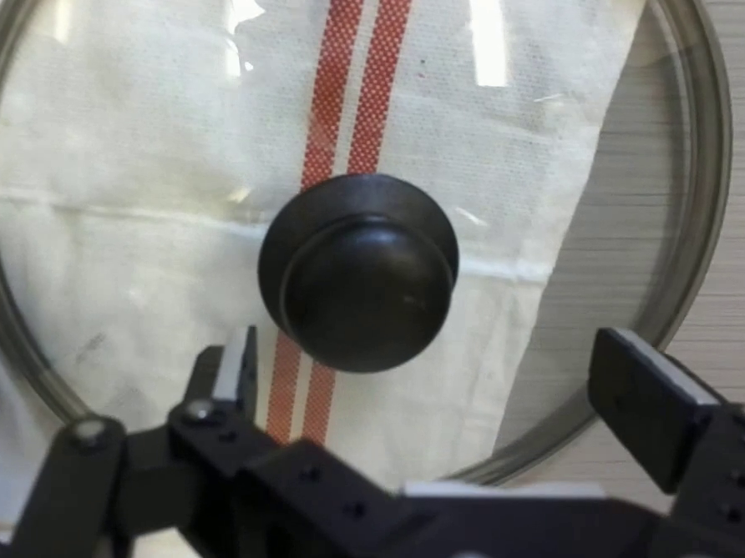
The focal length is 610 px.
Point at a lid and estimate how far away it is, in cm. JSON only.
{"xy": [176, 99], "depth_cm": 19.1}
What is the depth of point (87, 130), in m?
0.194
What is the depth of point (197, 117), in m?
0.193
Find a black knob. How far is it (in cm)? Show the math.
Pixel: (358, 249)
Edge pixels: (332, 367), (380, 174)
Size in pixels = sqrt((380 - 332)^2 + (367 - 174)^2) = 199 px
True size ≈ 5.6 cm
Depth = focal length * true size / size in pixels = 610 * 5.6 / 199 = 17.2 cm
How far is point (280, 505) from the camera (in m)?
0.087
